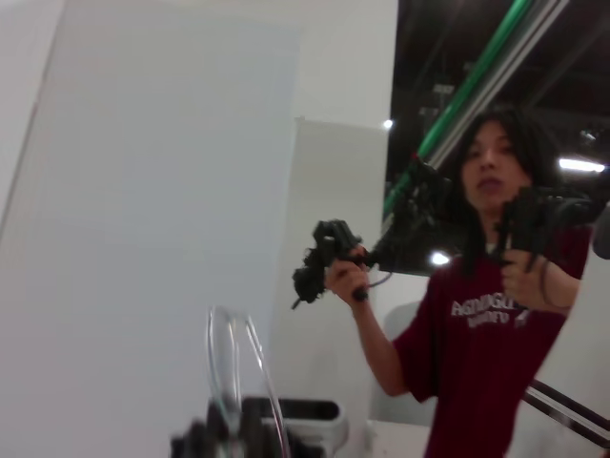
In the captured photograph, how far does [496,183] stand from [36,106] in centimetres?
83.8

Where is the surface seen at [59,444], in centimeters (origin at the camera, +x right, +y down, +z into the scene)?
(-30.4, 27.1, 74.6)

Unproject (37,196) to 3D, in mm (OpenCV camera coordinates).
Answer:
(-369, -50, 829)

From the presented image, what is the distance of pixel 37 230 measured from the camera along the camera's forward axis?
0.82 m

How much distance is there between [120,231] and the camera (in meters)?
0.83

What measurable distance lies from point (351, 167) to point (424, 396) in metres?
0.94

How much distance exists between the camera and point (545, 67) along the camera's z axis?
15.587 ft

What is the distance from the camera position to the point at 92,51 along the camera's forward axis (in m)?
0.91

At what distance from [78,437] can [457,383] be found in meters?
0.69

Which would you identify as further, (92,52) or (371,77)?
(371,77)

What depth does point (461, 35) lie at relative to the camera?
466.5 centimetres

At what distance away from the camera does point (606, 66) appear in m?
4.61

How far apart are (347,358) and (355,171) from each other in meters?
0.63

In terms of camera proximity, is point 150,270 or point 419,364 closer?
point 150,270

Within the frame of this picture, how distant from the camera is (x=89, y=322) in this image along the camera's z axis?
792 mm

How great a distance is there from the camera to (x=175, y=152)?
87.4 centimetres

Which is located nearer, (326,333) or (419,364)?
(419,364)
